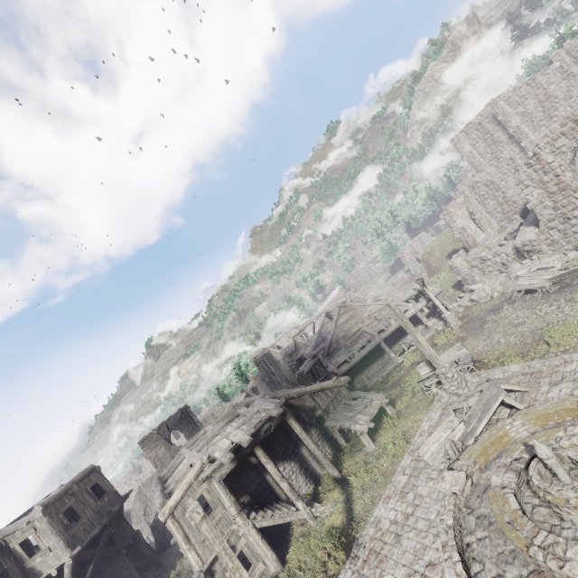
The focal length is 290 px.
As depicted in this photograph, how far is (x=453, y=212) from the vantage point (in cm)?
2759

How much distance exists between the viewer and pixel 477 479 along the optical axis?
768 cm

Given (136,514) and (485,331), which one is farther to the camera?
(136,514)

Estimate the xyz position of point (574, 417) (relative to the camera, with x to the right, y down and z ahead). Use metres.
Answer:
(7.24, 3.26, 7.32)

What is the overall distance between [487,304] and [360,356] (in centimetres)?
1027

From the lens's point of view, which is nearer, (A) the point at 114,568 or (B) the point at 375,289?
(A) the point at 114,568

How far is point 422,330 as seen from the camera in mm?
25781

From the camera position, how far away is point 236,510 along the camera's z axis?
41.8ft

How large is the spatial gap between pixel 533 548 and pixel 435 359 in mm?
7641

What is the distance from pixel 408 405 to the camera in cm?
1725

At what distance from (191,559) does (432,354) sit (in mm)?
12892

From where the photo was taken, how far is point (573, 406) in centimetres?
735

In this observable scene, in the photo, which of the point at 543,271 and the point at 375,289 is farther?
the point at 375,289

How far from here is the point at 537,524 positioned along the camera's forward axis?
5586 mm

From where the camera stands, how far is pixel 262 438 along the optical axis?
47.3ft

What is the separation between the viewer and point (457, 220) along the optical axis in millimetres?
27719

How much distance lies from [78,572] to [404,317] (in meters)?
22.9

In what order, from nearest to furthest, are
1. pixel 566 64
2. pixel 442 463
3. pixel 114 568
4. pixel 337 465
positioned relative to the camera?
pixel 442 463 < pixel 337 465 < pixel 114 568 < pixel 566 64

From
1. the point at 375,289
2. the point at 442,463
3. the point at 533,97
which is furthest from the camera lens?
the point at 375,289

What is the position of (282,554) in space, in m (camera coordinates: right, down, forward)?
(-0.32, 12.45, 13.52)

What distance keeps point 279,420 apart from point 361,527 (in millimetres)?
5606

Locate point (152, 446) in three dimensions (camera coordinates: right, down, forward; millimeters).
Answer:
(-14344, 16521, 30297)

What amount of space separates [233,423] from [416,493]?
998 cm
